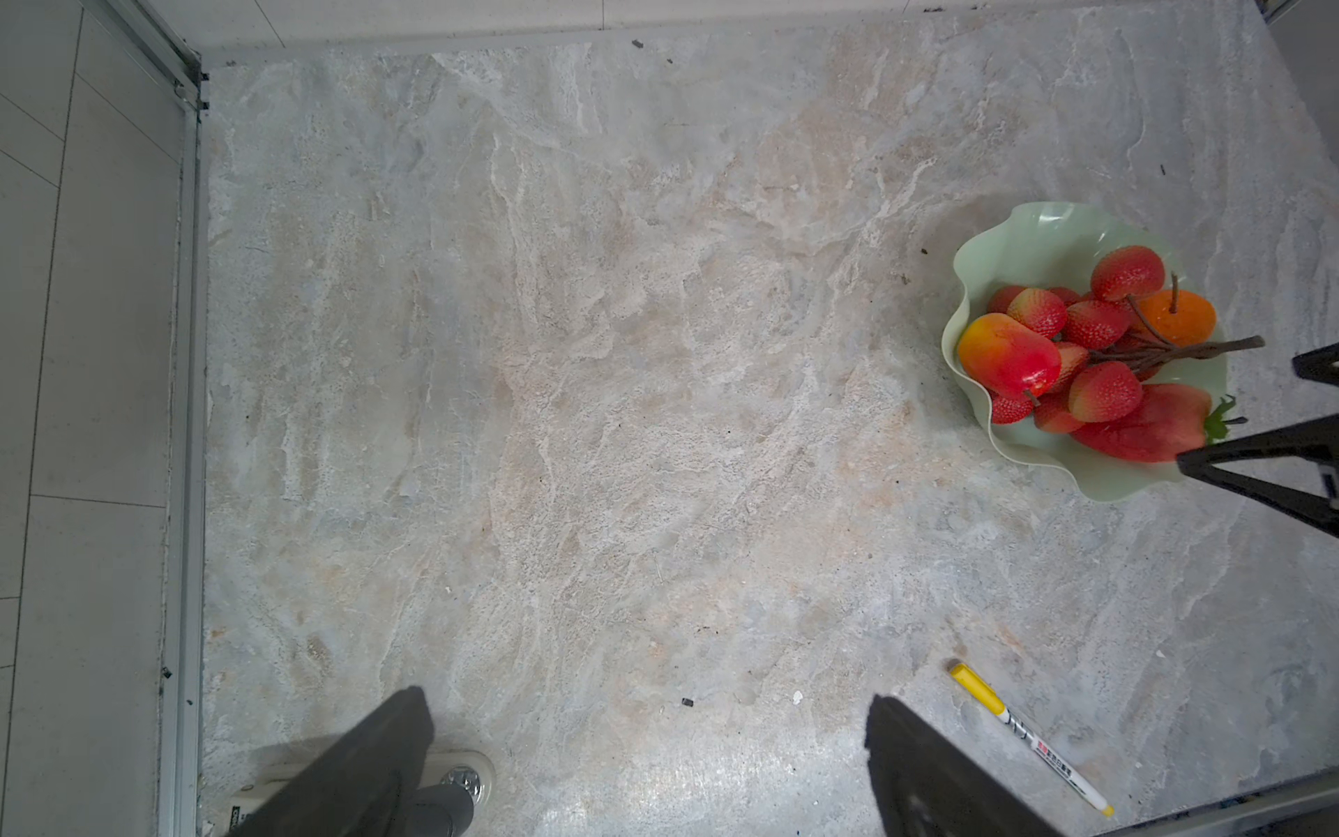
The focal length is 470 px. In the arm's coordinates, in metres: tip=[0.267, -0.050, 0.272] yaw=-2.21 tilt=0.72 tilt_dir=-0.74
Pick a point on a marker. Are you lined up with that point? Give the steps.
Marker: pixel (1029, 736)
Where the gripper would land if lowered straight down: (617, 600)
Error right in the picture ≈ 0.320 m
Error up in the picture ≈ -0.099 m
Picture right, in the arm's axes = (cos(yaw), sin(yaw)) = (cos(-2.21), sin(-2.21)) = (-0.597, -0.803)
Picture up, in the arm's axes = (-sin(yaw), cos(yaw)) = (0.803, -0.597)
Move = error right × picture right + error up × picture up = 0.320 × (-0.597, -0.803) + (-0.099) × (0.803, -0.597) = (-0.271, -0.198) m
New position = tip + move = (0.267, -0.050) + (-0.271, -0.198) = (-0.004, -0.248) m
Distance to move = √((-0.271)² + (-0.198)²) = 0.336 m
Lined up (within 0.02 m)? 0.336 ≥ 0.02, so no
